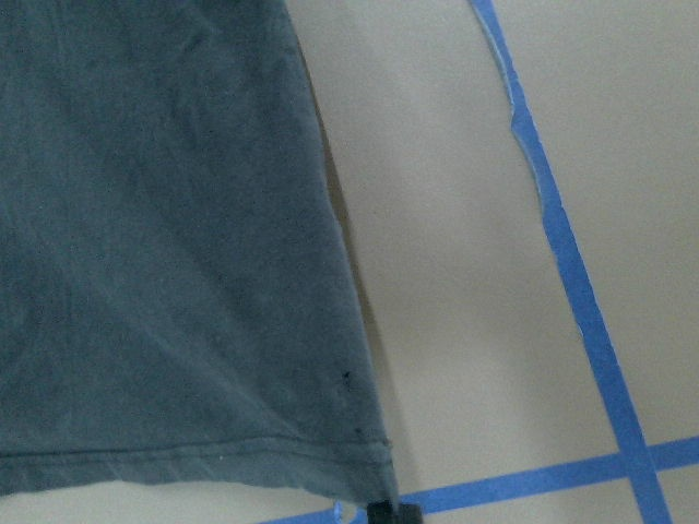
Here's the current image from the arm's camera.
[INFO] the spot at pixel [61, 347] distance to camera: 249 millimetres
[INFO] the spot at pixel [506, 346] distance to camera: 210 millimetres
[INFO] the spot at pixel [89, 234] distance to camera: 245 millimetres
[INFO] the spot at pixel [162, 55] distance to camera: 241 millimetres
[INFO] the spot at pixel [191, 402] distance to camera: 229 millimetres
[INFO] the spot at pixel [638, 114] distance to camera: 198 millimetres
